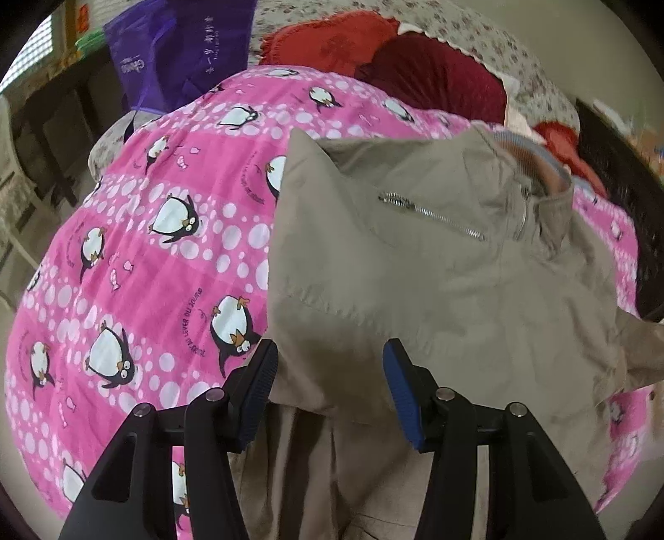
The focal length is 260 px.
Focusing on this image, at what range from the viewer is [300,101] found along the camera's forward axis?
0.837 ft

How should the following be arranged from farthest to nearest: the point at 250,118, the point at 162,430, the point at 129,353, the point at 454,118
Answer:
the point at 454,118
the point at 250,118
the point at 129,353
the point at 162,430

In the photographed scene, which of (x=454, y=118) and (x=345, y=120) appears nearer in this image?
(x=345, y=120)

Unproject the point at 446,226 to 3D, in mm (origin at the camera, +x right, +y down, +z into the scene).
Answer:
(99, -38, 206)

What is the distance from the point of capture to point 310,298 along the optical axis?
0.158 m

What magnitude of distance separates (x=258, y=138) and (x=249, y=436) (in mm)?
252

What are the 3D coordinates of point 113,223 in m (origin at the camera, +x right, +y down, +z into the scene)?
(-0.222, -0.050, 0.190)

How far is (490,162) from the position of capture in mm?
210

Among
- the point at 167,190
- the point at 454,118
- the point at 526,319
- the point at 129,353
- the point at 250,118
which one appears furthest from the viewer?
the point at 454,118

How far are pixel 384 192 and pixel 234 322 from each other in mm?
160

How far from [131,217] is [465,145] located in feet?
1.113

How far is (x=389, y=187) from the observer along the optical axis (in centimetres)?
20.9

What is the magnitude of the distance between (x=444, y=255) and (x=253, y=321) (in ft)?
0.528

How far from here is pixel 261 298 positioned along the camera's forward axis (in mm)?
191

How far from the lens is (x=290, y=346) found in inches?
5.74

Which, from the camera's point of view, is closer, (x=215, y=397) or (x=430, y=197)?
(x=215, y=397)

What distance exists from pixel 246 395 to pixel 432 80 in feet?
2.390

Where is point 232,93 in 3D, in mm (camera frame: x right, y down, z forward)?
(-135, -242, 273)

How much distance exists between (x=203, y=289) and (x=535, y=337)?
0.977 ft

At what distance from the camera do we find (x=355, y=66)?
0.542 m

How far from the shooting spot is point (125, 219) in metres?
0.193

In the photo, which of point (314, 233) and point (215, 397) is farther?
point (314, 233)

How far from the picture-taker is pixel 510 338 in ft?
0.586
